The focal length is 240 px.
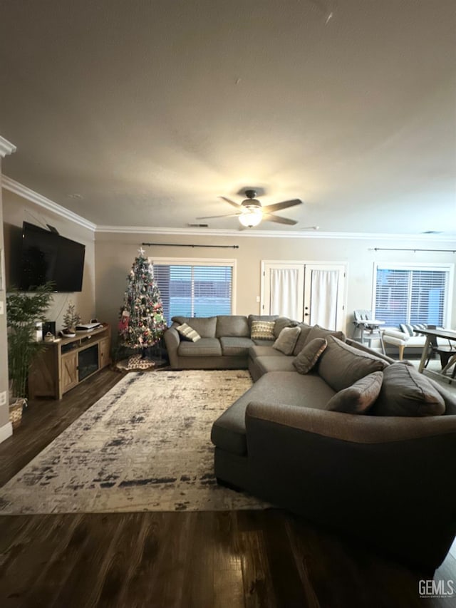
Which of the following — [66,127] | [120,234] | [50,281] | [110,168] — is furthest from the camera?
[120,234]

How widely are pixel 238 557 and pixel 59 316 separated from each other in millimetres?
4128

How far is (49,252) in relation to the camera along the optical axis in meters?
3.37

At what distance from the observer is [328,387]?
92.8 inches

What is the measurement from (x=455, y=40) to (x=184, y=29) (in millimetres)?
1389

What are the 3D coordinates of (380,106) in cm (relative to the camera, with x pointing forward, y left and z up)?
(170, -108, 139)

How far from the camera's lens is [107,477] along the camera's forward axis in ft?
5.91

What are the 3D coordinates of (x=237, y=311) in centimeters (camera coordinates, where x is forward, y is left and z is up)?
(561, -22, -17)

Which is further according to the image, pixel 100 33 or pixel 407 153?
pixel 407 153

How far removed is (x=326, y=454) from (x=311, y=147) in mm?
2407

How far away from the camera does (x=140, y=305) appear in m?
4.54

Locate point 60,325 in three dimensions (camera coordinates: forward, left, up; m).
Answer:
(4.05, 2.82, -0.36)

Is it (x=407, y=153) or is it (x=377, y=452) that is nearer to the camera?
(x=377, y=452)

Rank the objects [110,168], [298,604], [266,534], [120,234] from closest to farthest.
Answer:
[298,604] < [266,534] < [110,168] < [120,234]

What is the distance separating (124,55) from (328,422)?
232cm

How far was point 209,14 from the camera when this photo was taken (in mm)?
1141

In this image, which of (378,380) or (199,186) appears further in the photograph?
(199,186)

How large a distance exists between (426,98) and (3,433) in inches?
171

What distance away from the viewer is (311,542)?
1.35 m

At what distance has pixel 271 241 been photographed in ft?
18.1

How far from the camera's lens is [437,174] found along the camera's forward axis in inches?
104

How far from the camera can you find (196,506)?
158cm

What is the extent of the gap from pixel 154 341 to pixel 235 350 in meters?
1.57
